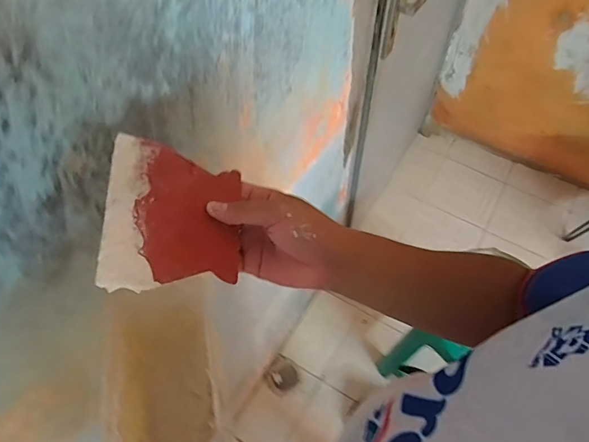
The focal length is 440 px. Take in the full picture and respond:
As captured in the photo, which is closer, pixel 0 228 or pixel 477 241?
pixel 0 228

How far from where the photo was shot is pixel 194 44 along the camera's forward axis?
1.669 feet

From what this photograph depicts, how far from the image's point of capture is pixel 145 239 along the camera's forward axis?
0.36 metres

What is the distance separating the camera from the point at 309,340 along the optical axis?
1545mm

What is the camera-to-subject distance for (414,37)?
183.9 cm

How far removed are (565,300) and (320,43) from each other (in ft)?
2.10

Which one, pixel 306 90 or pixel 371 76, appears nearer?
pixel 306 90

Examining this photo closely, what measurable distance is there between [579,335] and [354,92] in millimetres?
860

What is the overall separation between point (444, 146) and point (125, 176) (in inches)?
77.24

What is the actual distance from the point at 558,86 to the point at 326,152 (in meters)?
1.16

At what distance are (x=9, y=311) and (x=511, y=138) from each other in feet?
6.60

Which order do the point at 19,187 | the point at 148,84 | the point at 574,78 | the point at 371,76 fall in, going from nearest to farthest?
1. the point at 19,187
2. the point at 148,84
3. the point at 371,76
4. the point at 574,78

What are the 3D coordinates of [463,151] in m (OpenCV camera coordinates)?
(0.818, -0.338, 2.082)

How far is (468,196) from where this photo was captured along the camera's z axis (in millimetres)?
1962

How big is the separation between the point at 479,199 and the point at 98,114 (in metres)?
1.84

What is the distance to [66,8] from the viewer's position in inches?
14.20

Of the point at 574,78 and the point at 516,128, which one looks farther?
the point at 516,128

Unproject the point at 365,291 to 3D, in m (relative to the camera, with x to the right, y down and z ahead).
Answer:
(0.069, 0.068, 0.419)

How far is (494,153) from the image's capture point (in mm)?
2054

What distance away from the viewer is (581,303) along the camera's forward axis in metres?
0.28

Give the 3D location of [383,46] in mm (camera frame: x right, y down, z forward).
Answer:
(215, -422, 1052)

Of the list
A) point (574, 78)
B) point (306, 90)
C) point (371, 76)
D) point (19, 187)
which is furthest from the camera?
point (574, 78)

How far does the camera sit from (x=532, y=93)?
5.739ft
